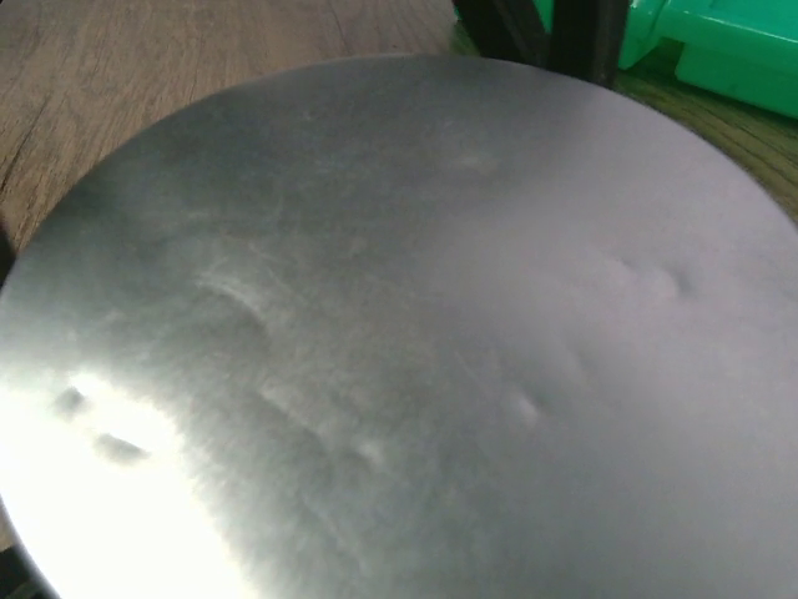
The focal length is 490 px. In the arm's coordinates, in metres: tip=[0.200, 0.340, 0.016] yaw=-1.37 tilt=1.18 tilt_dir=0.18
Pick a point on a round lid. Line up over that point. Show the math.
Round lid: at (383, 327)
Going straight down, the gripper lands at: (404, 475)
Offset right in the picture ~ -0.004 m
Offset up in the picture ~ -0.005 m, after correcting for the viewing angle (in raw pixels, the point is above the landing spot)
Picture right, in the arm's axes = (cos(yaw), sin(yaw)) = (cos(-1.37), sin(-1.37)) = (0.199, -0.980)
Picture up, in the arm's axes = (-sin(yaw), cos(yaw)) = (0.980, 0.199)
Move = offset right * picture right + offset up * picture up = -0.004 * (0.199, -0.980) + (-0.005) * (0.980, 0.199) = (-0.006, 0.003) m
Target = tip + move = (0.200, 0.340) + (-0.006, 0.003) = (0.194, 0.343) m
Length of the move = sqrt((-0.006)**2 + 0.003**2) = 0.007 m
Already lined up (within 0.02 m)? 0.007 < 0.02, so yes
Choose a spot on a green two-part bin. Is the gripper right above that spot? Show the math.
Green two-part bin: at (741, 43)
Going straight down, the gripper lands at: (404, 475)
Offset right in the picture ~ 0.119 m
Offset up in the picture ~ 0.145 m
Picture right, in the arm's axes = (cos(yaw), sin(yaw)) = (cos(-1.37), sin(-1.37)) = (0.199, -0.980)
Picture up, in the arm's axes = (-sin(yaw), cos(yaw)) = (0.980, 0.199)
Move = offset right * picture right + offset up * picture up = 0.119 * (0.199, -0.980) + 0.145 * (0.980, 0.199) = (0.166, -0.088) m
Target = tip + move = (0.200, 0.340) + (0.166, -0.088) = (0.366, 0.252) m
Length of the move = sqrt(0.166**2 + (-0.088)**2) = 0.188 m
Lined up (within 0.02 m)? 0.188 >= 0.02, so no
